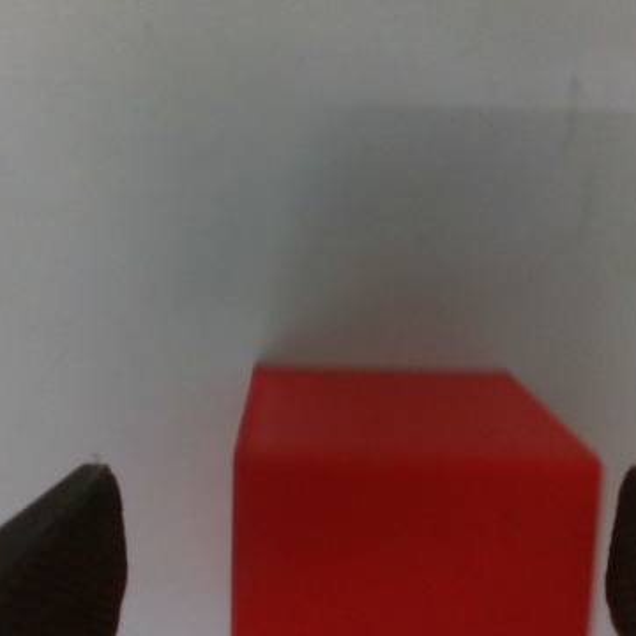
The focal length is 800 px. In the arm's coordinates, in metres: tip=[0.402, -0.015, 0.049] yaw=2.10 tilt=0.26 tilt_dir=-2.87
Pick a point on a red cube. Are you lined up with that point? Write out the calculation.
Red cube: pixel (412, 495)
Spot straight below the gripper: (360, 537)
Gap right in the image: about 0.005 m
Gap up in the image: about 0.011 m
Image right, in the arm's axes = (cos(yaw), sin(yaw)) = (cos(2.10), sin(2.10)) = (-0.505, 0.863)
Image up, in the arm's axes = (-sin(yaw), cos(yaw)) = (-0.863, -0.505)
Move = gap right * image right + gap up * image up = 0.005 * (-0.505, 0.863) + 0.011 * (-0.863, -0.505) = (-0.012, -0.001) m
Target = tip + move = (0.402, -0.015) + (-0.012, -0.001) = (0.390, -0.016) m
Distance to move = sqrt((-0.012)^2 + (-0.001)^2) = 0.012 m
Lined up (within 0.02 m)? 0.012 < 0.02, so yes
